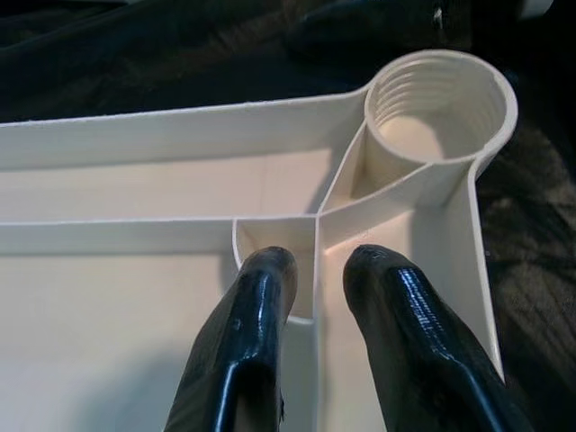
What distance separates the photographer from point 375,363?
7.8 centimetres

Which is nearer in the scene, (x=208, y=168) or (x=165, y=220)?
(x=165, y=220)

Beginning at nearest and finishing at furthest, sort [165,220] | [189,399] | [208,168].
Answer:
[189,399] < [165,220] < [208,168]

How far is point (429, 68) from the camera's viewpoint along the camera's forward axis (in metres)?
0.15

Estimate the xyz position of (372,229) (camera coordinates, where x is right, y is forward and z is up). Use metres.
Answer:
(0.034, 0.157, -0.006)

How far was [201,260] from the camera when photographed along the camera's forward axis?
0.17 m

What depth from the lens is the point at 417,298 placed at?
0.07 metres

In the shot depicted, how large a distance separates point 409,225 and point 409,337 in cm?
9.8

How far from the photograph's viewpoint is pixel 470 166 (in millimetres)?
147

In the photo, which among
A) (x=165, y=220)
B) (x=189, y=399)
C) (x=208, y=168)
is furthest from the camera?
(x=208, y=168)

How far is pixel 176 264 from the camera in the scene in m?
0.17

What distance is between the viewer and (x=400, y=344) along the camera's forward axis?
6.6 centimetres

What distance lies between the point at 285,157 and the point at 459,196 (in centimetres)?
8.8

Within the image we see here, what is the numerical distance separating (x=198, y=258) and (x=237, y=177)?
5.0 centimetres

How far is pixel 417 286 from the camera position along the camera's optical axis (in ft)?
0.23

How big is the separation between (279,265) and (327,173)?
10.3cm

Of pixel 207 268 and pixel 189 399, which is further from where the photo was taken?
pixel 207 268

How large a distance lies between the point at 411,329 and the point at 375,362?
0.058 ft

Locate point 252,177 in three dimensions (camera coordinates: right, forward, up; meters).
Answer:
(-0.021, 0.191, 0.020)

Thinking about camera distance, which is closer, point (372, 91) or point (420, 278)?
point (420, 278)

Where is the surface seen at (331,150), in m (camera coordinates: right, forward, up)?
(0.020, 0.186, 0.033)

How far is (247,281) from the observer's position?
7.8cm

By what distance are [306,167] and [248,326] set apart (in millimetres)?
130
